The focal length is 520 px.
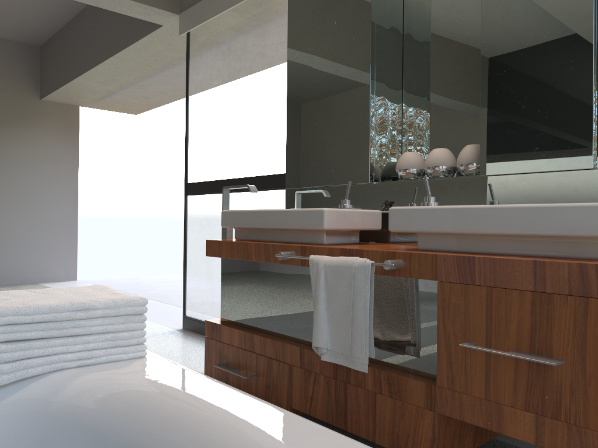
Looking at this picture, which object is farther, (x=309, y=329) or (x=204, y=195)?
(x=204, y=195)

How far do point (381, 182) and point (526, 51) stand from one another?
80 centimetres

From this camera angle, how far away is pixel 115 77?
17.9 feet

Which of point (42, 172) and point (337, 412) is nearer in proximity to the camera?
point (337, 412)

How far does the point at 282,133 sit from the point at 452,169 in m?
3.40

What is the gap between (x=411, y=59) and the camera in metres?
2.49

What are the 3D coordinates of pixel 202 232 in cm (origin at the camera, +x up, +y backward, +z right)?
(-16, -617, -115)

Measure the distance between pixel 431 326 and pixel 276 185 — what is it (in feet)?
5.23

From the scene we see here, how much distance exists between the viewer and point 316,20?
105 inches

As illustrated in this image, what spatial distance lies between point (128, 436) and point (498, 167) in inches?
61.8

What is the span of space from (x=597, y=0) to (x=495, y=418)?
135 cm

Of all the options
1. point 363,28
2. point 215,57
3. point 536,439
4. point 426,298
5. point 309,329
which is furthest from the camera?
point 215,57

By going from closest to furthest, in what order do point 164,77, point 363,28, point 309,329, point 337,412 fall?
1. point 337,412
2. point 309,329
3. point 363,28
4. point 164,77

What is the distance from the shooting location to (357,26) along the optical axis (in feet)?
8.00

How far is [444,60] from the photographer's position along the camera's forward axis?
2.35 m

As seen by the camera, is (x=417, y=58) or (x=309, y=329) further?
(x=417, y=58)

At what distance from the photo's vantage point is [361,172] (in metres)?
2.40

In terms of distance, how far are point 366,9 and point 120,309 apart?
189 centimetres

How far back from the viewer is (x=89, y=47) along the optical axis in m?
5.24

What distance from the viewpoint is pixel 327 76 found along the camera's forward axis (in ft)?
8.48

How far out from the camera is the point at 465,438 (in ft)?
5.49

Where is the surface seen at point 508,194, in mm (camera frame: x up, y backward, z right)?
(89, -1890, 764)

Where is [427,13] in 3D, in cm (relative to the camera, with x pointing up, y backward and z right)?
(96, -242, 60)
